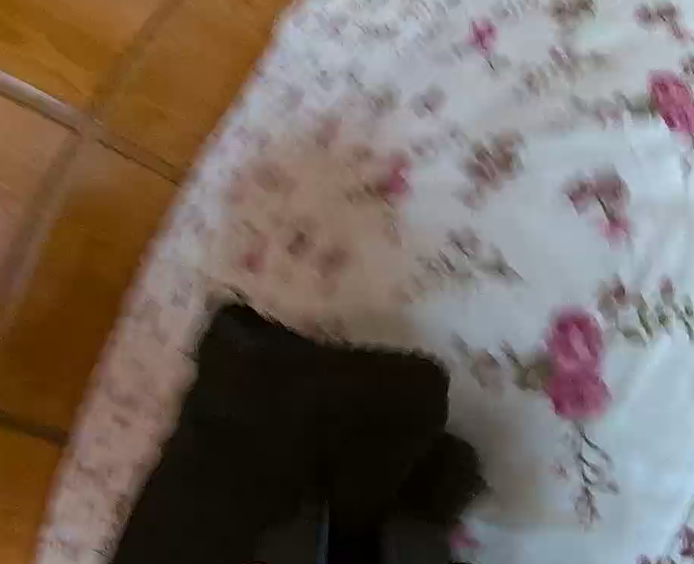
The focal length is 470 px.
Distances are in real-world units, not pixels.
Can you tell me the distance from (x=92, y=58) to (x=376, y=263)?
1.754 feet

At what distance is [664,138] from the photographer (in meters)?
0.120

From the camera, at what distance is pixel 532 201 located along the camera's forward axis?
14.8 centimetres

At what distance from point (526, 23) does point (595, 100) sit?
0.080 metres

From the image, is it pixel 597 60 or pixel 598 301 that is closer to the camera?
pixel 598 301

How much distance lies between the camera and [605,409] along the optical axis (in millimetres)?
101

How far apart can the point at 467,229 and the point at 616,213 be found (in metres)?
0.056

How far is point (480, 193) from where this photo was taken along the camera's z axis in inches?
6.65

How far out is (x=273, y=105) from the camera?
443 millimetres

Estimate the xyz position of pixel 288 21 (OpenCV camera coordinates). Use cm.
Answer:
(-7.9, -36.6, 57.8)

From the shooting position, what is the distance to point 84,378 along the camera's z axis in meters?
0.548

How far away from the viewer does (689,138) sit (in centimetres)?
11.4

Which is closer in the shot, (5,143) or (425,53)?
(425,53)

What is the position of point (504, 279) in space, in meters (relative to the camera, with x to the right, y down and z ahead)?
(0.050, -0.002, 0.143)

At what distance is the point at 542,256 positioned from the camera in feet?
0.446

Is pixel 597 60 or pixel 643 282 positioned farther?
pixel 597 60

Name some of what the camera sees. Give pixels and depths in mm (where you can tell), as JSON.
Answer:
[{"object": "bedsheet", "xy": [583, 132], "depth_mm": 145}, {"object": "pants", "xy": [307, 408]}]

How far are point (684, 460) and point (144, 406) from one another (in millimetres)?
353
